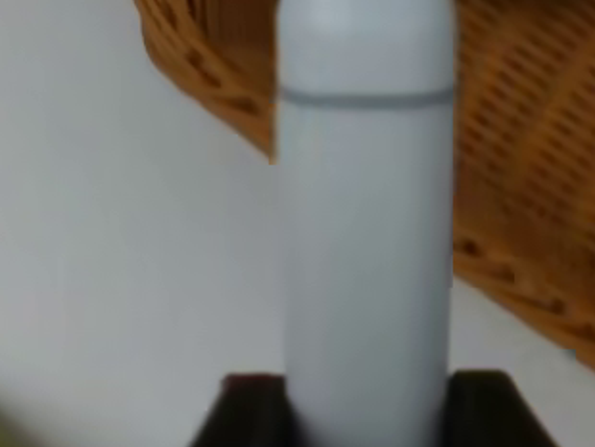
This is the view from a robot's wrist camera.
- If I'm looking through this camera, how far away is the white marker at x=367, y=56?
- Estimated at 3.7 in.
- Find the depth of the surface at x=110, y=259.
- 14.0 in or so.
- How far into the scene is the surface at x=503, y=198, counting from the camera?
- It's 13.8 in away.
- From the camera, how far is the surface at x=398, y=217?
- About 3.9 in from the camera.
- Which has the lower depth value, the surface at x=313, y=332 or the surface at x=137, y=424?
- The surface at x=313, y=332, by the look of it.
- Which lies at a shorter distance from the camera: the surface at x=569, y=52 or the surface at x=298, y=300?
- That's the surface at x=298, y=300.
- How far is the surface at x=503, y=198 located from the white marker at x=367, y=56?
- 10.3 in
